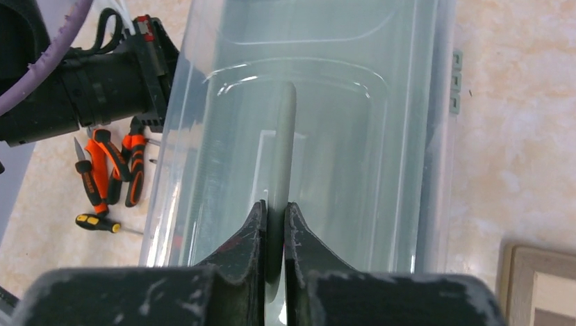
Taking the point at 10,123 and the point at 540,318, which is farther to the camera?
the point at 540,318

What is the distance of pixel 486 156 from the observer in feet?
1.123

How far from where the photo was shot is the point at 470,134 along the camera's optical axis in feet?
1.154

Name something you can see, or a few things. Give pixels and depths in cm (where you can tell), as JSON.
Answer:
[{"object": "translucent lid", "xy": [324, 101], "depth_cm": 28.0}, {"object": "handle", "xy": [282, 143]}]

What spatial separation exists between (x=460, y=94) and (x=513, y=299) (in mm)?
229

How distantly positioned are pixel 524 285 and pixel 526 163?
129 mm

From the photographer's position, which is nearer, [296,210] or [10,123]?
[296,210]

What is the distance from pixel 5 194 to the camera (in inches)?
25.44

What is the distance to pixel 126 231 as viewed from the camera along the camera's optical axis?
1.616ft

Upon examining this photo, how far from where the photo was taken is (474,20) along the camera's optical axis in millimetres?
372

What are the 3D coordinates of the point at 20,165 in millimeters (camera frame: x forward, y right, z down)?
(655, -595, 6)

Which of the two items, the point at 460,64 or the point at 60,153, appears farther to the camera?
the point at 60,153

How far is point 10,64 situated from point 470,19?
460 millimetres

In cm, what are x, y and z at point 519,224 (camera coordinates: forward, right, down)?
(32.1, 24.9, 6.7)

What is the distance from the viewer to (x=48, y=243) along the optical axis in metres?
0.548

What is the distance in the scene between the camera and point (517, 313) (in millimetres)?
289

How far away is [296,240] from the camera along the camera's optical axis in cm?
9.4
